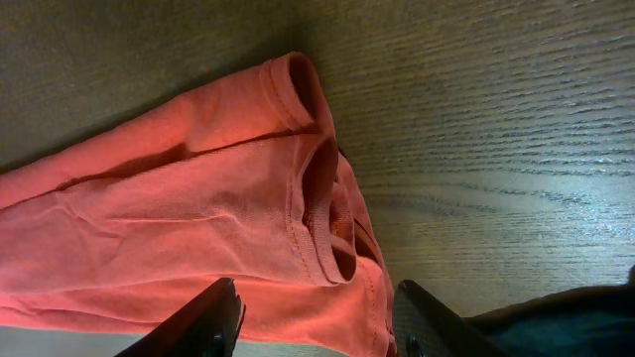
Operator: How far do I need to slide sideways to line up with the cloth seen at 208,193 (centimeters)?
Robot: 5.4 cm to the left.
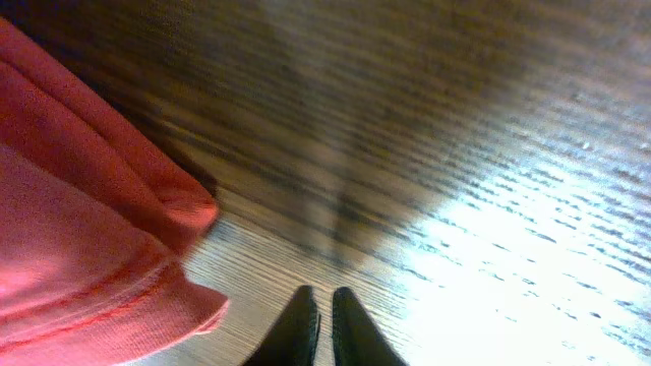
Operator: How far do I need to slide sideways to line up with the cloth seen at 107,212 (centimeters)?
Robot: 6.2 cm to the left.
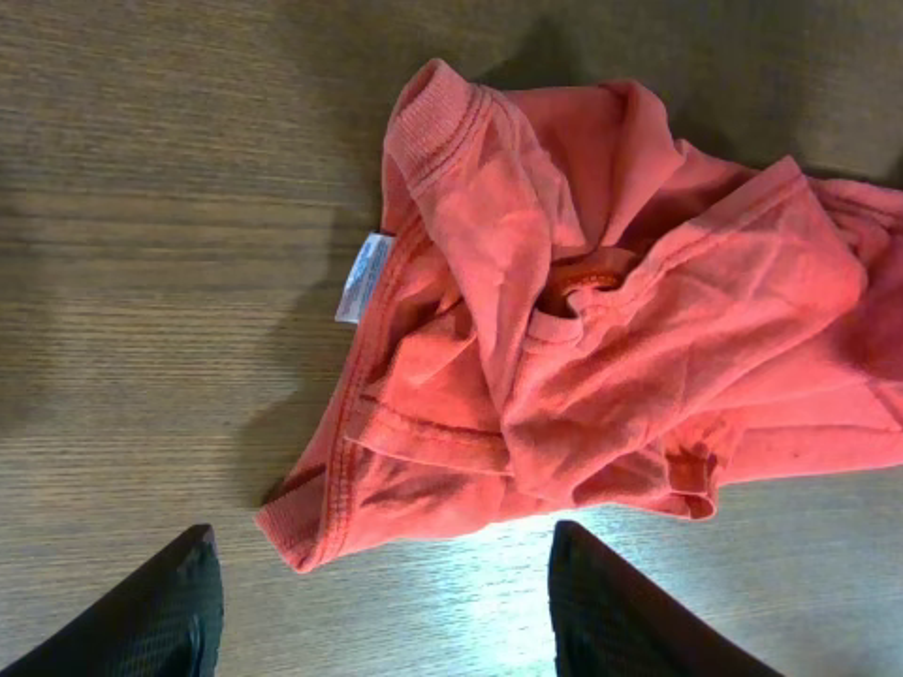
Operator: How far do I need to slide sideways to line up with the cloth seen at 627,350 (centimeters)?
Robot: 8.5 cm to the right.
